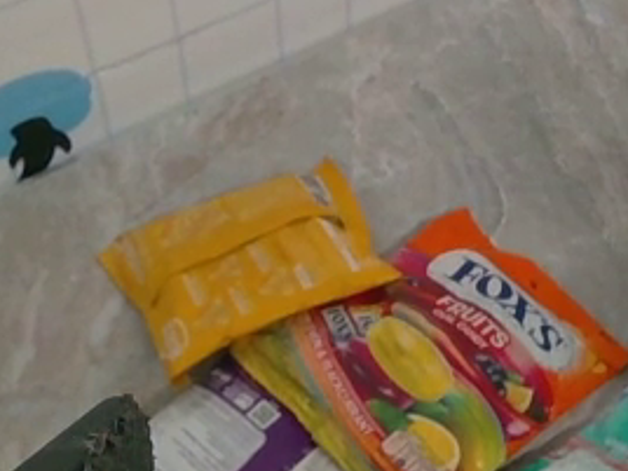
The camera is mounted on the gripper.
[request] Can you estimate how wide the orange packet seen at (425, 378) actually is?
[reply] Around 10.6 centimetres across.
